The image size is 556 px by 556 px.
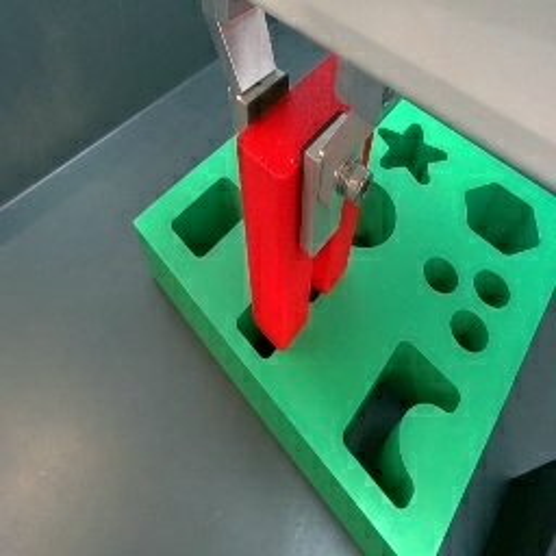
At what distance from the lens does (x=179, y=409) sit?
0.227 meters

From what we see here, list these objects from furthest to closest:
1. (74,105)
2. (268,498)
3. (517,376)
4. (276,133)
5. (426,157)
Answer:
(74,105), (426,157), (517,376), (268,498), (276,133)

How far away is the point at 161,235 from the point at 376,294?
14.3 cm

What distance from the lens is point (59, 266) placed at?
27.7 centimetres

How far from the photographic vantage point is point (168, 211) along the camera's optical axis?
237 mm

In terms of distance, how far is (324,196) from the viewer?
12.1cm

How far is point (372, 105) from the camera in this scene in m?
0.103

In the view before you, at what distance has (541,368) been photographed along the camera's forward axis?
240mm

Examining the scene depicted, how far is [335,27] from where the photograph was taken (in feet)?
0.255

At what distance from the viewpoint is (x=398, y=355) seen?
20.5 centimetres

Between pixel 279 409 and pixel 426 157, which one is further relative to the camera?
pixel 426 157

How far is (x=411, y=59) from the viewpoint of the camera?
2.68 inches

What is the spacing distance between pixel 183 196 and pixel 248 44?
136mm

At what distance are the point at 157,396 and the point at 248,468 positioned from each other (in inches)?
2.85

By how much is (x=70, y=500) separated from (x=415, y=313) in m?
0.224

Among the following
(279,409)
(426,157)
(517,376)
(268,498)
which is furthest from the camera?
(426,157)

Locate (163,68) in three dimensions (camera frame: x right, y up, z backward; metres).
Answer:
(-0.118, 0.172, -0.367)

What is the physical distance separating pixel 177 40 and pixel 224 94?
0.065 meters

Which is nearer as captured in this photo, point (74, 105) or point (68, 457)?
point (68, 457)

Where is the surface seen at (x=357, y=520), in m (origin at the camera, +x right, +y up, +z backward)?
(0.043, -0.092, -0.170)

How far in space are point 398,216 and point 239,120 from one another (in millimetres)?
148

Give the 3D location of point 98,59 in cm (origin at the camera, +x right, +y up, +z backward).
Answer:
(-16.4, 15.5, -31.7)

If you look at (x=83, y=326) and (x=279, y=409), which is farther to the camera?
(x=83, y=326)
